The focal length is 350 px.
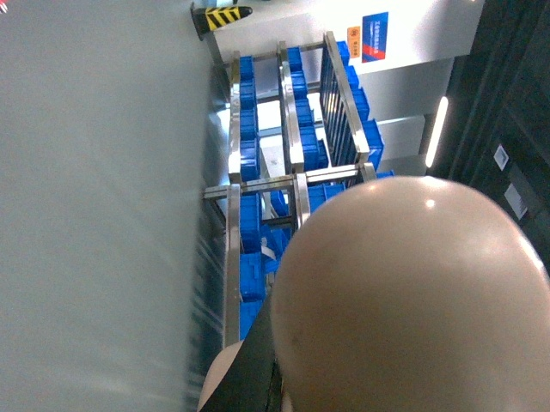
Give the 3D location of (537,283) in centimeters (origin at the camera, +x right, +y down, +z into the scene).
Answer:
(4.8, 1.3, 6.5)

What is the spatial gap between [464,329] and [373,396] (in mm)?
20

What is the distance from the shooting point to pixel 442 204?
0.073 meters

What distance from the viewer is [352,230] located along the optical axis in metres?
0.073

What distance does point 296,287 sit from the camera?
74mm

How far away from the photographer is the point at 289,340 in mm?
72

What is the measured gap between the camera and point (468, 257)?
66 millimetres

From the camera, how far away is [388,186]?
7.8 centimetres

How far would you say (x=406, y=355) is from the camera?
61mm

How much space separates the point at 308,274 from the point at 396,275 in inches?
0.70

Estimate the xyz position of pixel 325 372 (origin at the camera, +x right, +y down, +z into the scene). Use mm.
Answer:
(8, 31, 67)

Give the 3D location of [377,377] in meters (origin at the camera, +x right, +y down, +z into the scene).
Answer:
(0.017, 0.030, 0.062)

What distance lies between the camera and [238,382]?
0.071m

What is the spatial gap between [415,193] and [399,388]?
0.039 m

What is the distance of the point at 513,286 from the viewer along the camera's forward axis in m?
0.063

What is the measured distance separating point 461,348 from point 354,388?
0.067 feet
